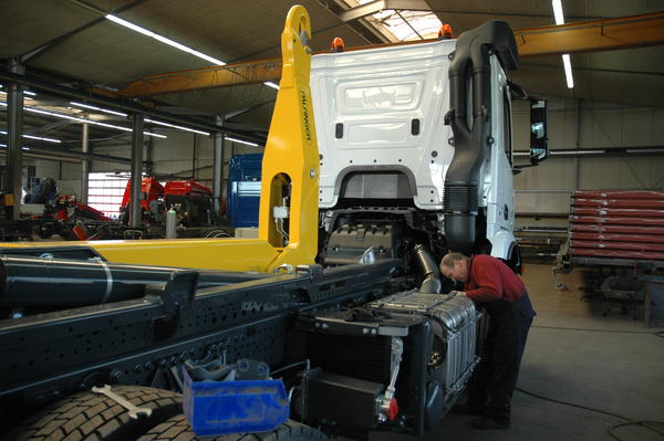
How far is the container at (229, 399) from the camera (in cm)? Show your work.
Edges: (182, 403), (289, 407)
Actual size ~ 27.8 cm
Size in the image = sqrt((289 - 182)**2 + (407 - 403)**2) = 107 px
Focal length ~ 500 px
Depth = focal length * actual size / size in the image = 500 * 27.8 / 107 = 129.9 cm
